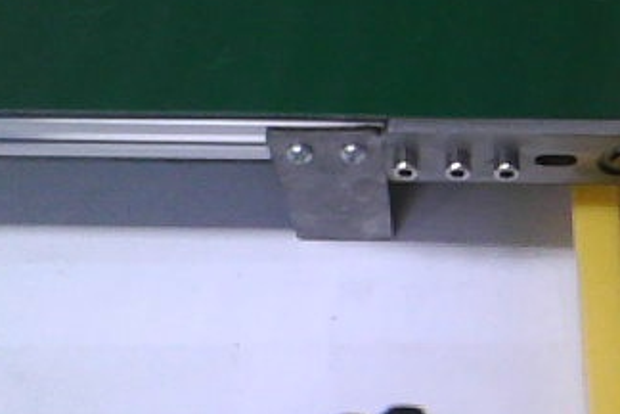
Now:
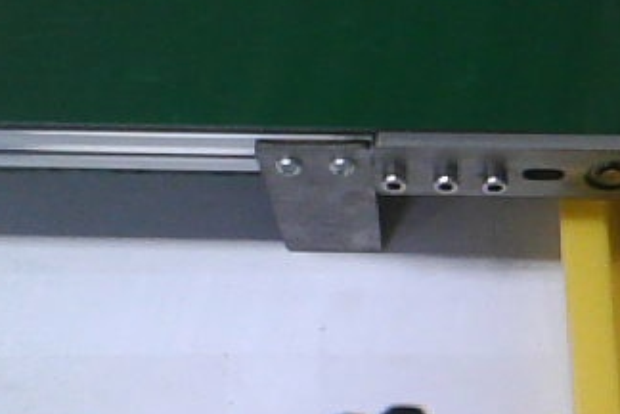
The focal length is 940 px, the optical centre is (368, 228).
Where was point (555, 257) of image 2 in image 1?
[567, 244]
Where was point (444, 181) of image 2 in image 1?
[456, 167]
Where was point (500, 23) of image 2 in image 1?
[511, 8]
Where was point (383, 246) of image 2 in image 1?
[394, 234]
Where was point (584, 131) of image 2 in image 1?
[597, 116]
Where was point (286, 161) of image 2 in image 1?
[296, 149]
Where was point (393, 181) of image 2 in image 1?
[404, 167]
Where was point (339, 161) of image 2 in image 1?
[350, 148]
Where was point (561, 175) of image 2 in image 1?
[574, 160]
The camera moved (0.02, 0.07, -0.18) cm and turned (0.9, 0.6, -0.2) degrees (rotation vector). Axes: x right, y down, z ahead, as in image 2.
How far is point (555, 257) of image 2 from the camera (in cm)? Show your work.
In image 1: (567, 244)
Lens distortion: small
Without the rotation = (567, 244) rotated by (-0.9, -0.6, 0.2) degrees = (557, 259)
Disparity in x = 557 - 555 = 2 px, too small to triangulate
Depth by eye ≈ 32.3 cm
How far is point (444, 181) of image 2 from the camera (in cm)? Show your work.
In image 1: (456, 167)
Lens distortion: small
Without the rotation = (456, 167) rotated by (-0.9, -0.6, 0.2) degrees = (446, 182)
Disparity in x = 446 - 444 = 2 px, too small to triangulate
Depth by eye ≈ 27.1 cm
